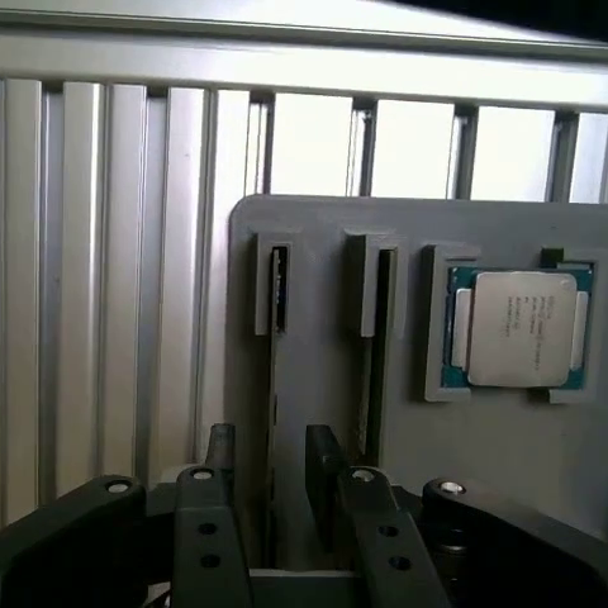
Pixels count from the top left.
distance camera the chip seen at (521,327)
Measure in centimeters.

I'd say 17.9cm.

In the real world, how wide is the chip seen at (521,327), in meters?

Maybe 0.051m.

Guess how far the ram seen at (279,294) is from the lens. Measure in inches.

Maybe 6.8in.

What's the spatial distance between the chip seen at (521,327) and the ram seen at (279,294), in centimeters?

Roughly 9.0cm.

